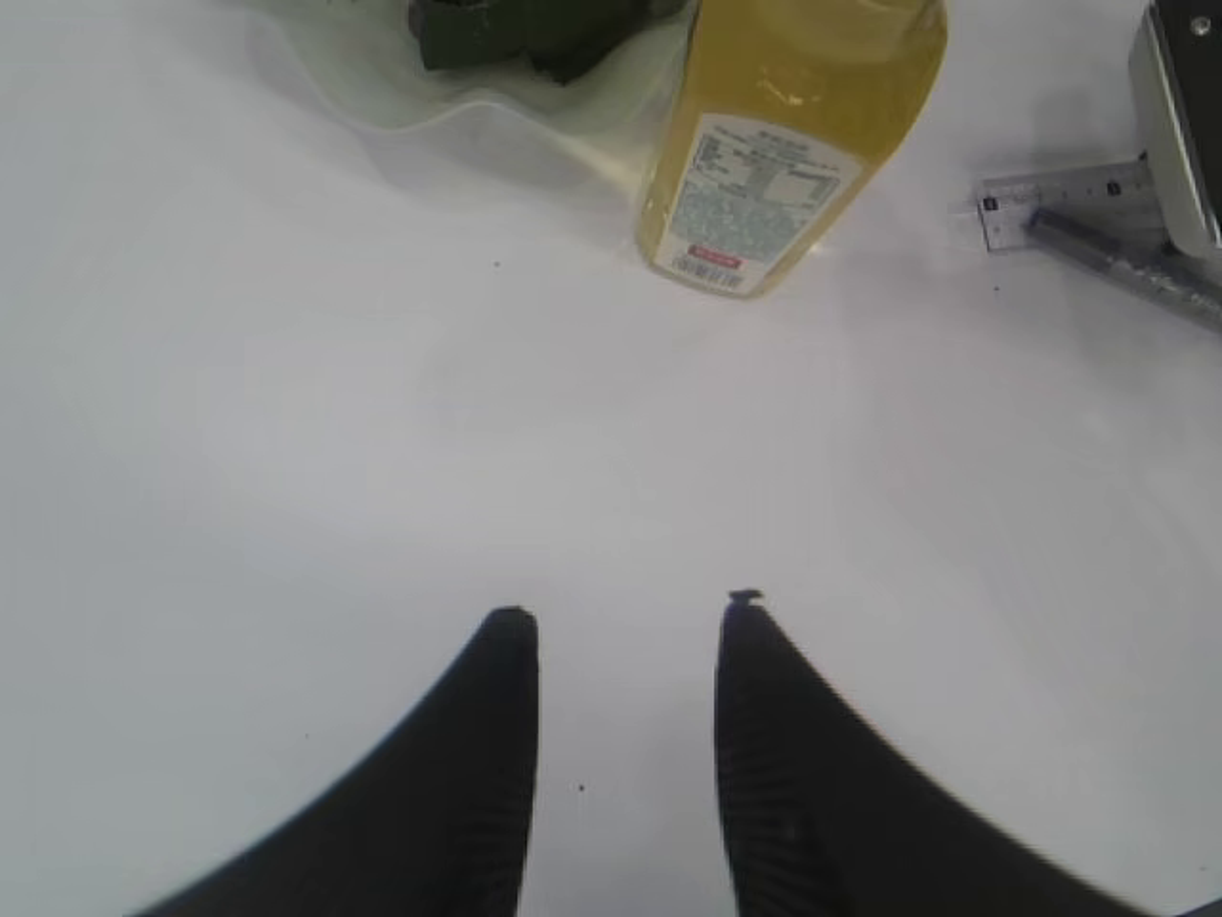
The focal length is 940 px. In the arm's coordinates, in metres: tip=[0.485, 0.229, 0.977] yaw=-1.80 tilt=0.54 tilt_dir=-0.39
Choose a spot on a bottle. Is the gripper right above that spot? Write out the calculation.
Bottle: pixel (793, 115)
Spot straight below the gripper: (560, 614)
Error right in the picture ≈ 0.047 m
Error up in the picture ≈ 0.121 m
Picture right, in the arm's axes = (cos(yaw), sin(yaw)) = (cos(-1.80), sin(-1.80)) = (-0.227, -0.974)
Picture up, in the arm's axes = (-sin(yaw), cos(yaw)) = (0.974, -0.227)
Move = error right × picture right + error up × picture up = 0.047 × (-0.227, -0.974) + 0.121 × (0.974, -0.227) = (0.107, -0.073) m
Target = tip + move = (0.485, 0.229) + (0.107, -0.073) = (0.592, 0.156) m
Length of the move = √(0.107² + (-0.073)²) = 0.130 m
Lined up (within 0.02 m)? 0.130 ≥ 0.02, so no
